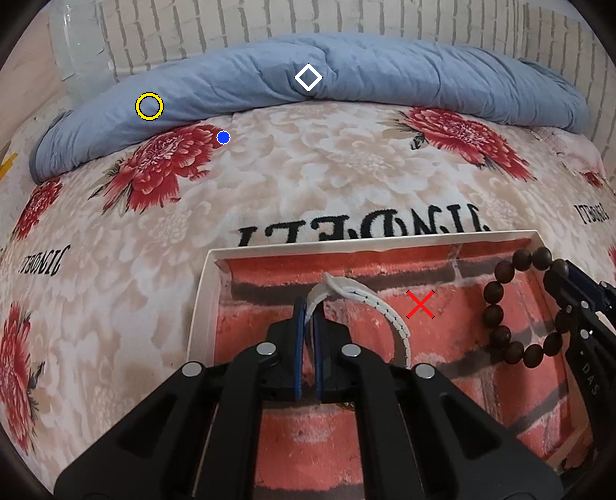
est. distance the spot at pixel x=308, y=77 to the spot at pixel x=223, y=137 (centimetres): 20.6
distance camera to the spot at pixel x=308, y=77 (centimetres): 38.4
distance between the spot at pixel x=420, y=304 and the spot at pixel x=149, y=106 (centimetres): 59.4
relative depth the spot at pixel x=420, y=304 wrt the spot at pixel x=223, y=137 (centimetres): -19.6
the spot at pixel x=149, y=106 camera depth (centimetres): 36.9
